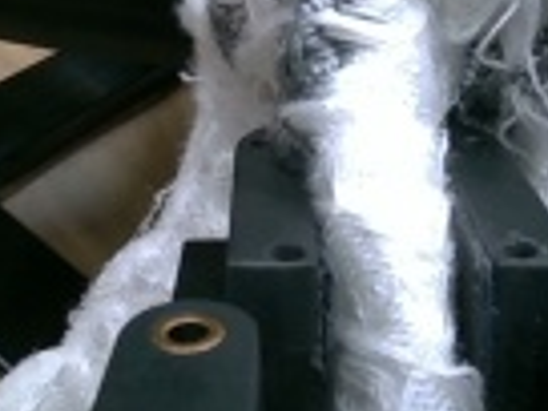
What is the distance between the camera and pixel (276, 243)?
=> Roughly 7.9 cm from the viewpoint.
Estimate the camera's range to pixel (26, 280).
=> About 24.8 cm.
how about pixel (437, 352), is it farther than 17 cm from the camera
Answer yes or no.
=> no
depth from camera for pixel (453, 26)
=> Roughly 9.0 cm.
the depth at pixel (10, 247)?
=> That's 25.3 cm.
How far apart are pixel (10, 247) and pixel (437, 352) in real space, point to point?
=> About 19.6 cm, straight-line.
